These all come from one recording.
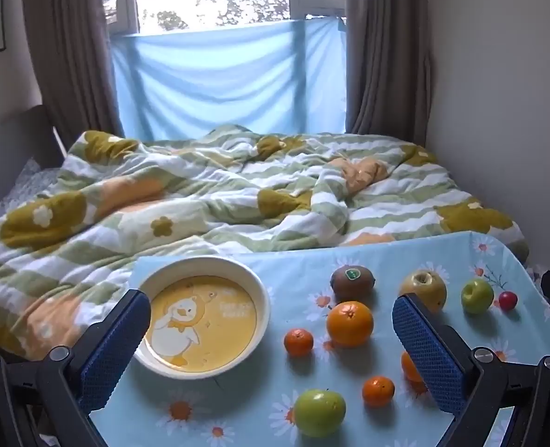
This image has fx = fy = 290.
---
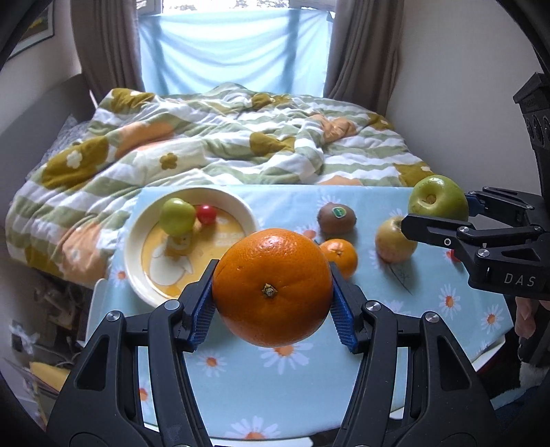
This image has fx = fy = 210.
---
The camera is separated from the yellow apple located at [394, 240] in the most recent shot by 10.5 inches.
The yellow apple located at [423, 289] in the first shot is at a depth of 12.9 inches.
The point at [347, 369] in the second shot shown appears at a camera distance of 7.6 inches.
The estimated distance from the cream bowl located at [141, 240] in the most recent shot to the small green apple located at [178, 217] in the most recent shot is 3.2 inches.
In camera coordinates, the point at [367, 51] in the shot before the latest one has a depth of 47.5 inches.
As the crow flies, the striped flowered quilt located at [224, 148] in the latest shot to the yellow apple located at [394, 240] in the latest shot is 24.8 inches.
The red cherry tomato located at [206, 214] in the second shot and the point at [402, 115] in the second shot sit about 52.0 inches from each other.
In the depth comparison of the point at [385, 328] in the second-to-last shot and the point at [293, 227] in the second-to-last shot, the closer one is the point at [385, 328] in the second-to-last shot.
